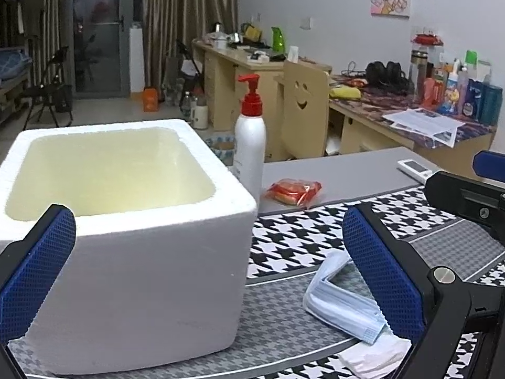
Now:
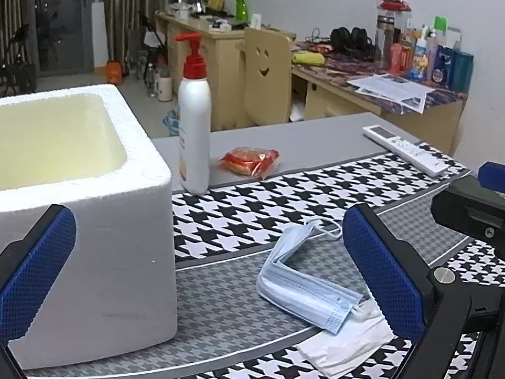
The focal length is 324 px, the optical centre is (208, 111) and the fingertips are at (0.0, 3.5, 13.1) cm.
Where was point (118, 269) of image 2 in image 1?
[199, 283]
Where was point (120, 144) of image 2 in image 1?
[206, 176]
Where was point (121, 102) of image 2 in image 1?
[196, 137]
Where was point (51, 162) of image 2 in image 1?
[131, 191]
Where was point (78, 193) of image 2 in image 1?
[164, 220]
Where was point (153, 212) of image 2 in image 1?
[237, 235]
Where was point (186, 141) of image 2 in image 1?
[241, 172]
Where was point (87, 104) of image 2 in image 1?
[162, 137]
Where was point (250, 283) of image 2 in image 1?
[297, 300]
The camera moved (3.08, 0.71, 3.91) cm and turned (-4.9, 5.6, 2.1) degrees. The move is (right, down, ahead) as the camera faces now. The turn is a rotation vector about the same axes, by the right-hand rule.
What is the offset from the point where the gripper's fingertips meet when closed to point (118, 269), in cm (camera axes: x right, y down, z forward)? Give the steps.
In image 1: (199, 283)
Lens distortion: too large to triangulate
Depth by eye ≈ 16.0 cm
Right of the camera ≈ -5.0 cm
Down from the camera ≈ 8.8 cm
From the fingertips = (right, down, depth) − fingertips = (-5.0, 8.8, 16.0) − (0.0, 3.5, 13.1) = (-5.0, 5.3, 2.9) cm
Is that point where the fingertips would close? no
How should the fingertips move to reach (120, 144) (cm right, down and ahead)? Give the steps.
In image 1: (206, 176)
Lens distortion: small
Corrected for the turn = (206, 176) rotated by (4.9, -5.6, -2.1) degrees = (176, 148)
Parallax in x = 176 − 120 = 56 px
Pixels from centre = 176 − 208 = -32 px
Depth = (focal length × move right − pixels from centre × move ahead) / parallax = (324 × 3.08 − (-32) × 3.91) / 56 = (997.92 − (-125.12)) / 56 = 1123.04 / 56 = 20.1 cm
Right of the camera ≈ -5.6 cm
Down from the camera ≈ 2.0 cm
From the fingertips = (right, down, depth) − fingertips = (-5.6, 2.0, 20.1) − (0.0, 3.5, 13.1) = (-5.6, -1.5, 7.0) cm
Is that point where the fingertips would close? no
